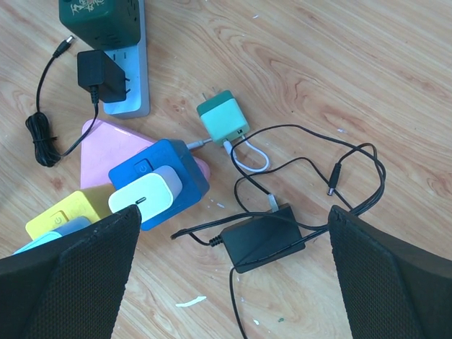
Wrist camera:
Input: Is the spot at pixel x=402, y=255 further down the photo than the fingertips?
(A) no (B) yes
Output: B
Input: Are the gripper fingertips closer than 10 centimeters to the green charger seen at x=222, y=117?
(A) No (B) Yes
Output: A
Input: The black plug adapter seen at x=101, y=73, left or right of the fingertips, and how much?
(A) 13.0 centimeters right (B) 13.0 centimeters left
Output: B
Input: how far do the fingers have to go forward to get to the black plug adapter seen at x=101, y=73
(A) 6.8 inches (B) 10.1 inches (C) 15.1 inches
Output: A
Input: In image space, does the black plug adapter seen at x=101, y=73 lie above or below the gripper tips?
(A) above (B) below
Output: A
